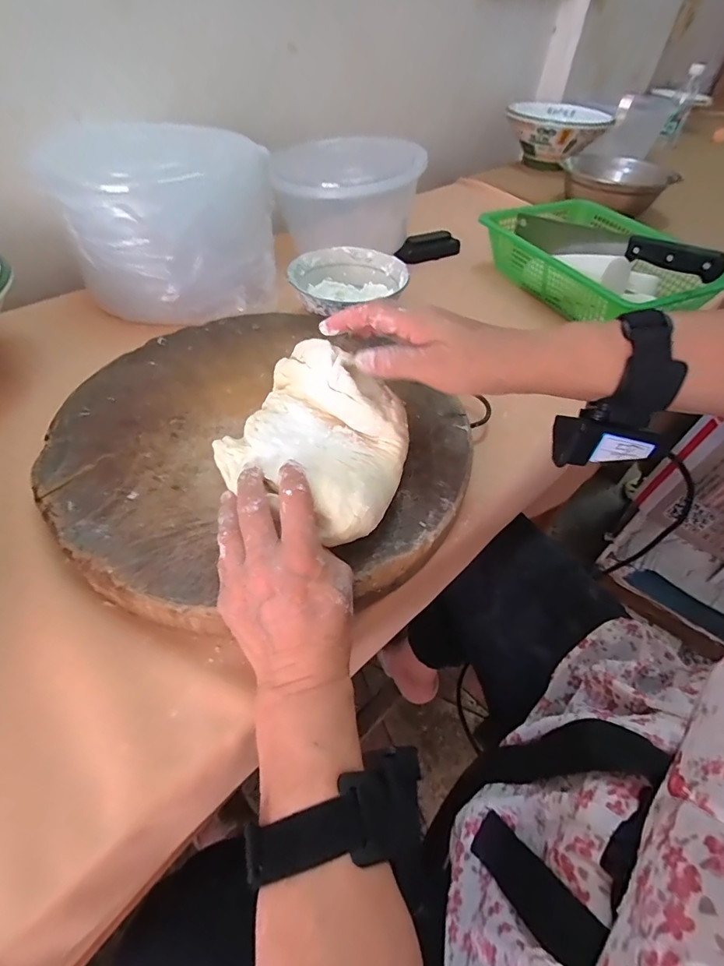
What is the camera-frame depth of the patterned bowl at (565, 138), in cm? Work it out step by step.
Edges: (506, 117), (613, 117)
Physical size parallel to the image plane ≈ 24.7 cm
Size in pixels = 613 − 506 = 107 px
Focal length ≈ 440 px
Distance from the camera = focal length × physical size ÷ size in pixels = 440 × 24.7 ÷ 107 = 101.6 cm
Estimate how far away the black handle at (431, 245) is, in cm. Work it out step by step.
Edges: (394, 254), (459, 241)
Physical size parallel to the image plane ≈ 10.8 cm
Size in pixels = √((459 − 394)² + (254 − 241)²) = 66 px
Distance from the camera = focal length × physical size ÷ size in pixels = 440 × 10.8 ÷ 66 = 72.0 cm
